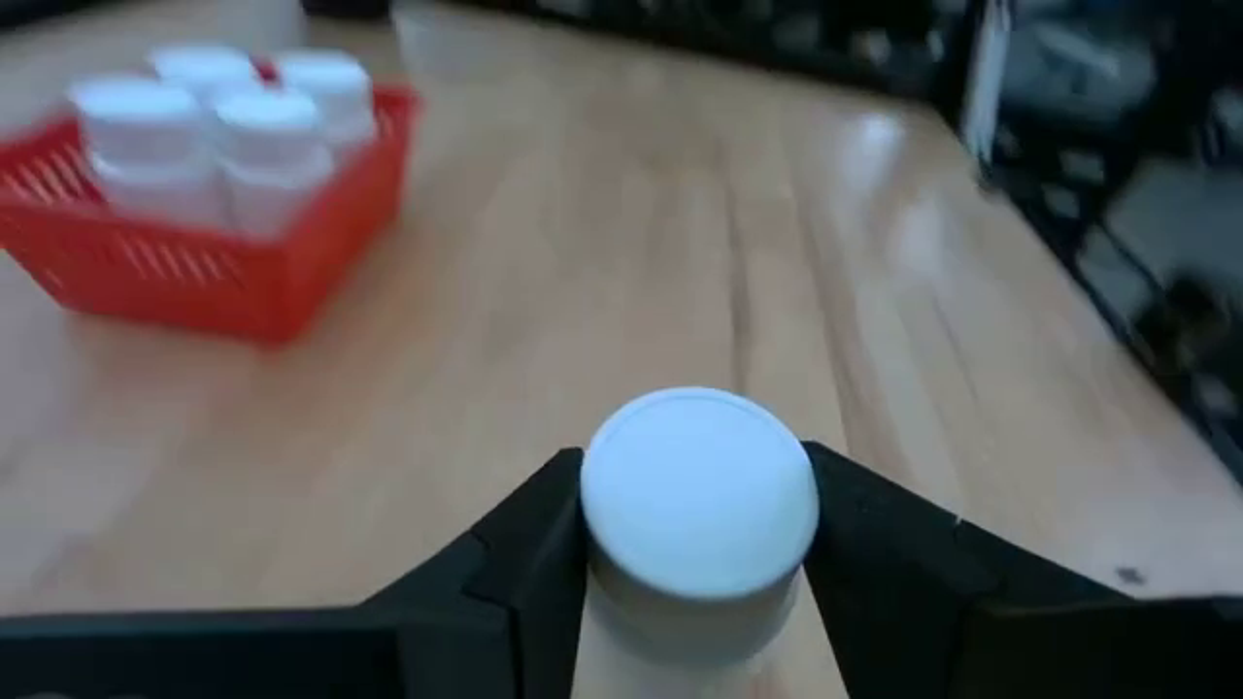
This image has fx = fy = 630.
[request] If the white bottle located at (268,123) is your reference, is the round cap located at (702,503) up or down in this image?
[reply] down
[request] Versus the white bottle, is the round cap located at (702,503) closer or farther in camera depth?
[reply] closer
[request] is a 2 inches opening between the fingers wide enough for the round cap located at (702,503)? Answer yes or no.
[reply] yes
